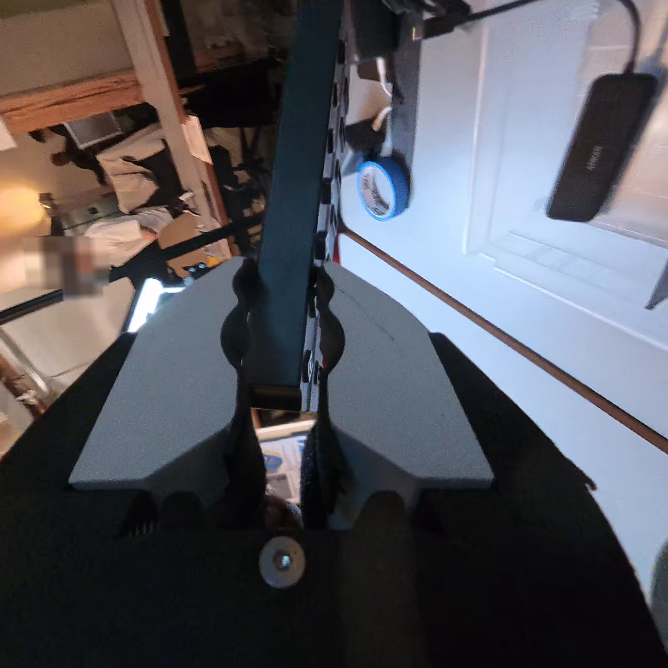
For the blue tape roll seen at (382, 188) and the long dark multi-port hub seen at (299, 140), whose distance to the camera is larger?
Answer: The blue tape roll
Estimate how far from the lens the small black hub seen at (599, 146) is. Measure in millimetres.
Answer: 334 mm
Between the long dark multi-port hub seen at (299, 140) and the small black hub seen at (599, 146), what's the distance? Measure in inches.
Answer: 12.3 in
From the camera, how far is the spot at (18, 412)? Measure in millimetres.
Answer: 3271 mm
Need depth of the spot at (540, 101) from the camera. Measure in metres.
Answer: 0.361 m
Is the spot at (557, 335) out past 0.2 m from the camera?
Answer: Yes
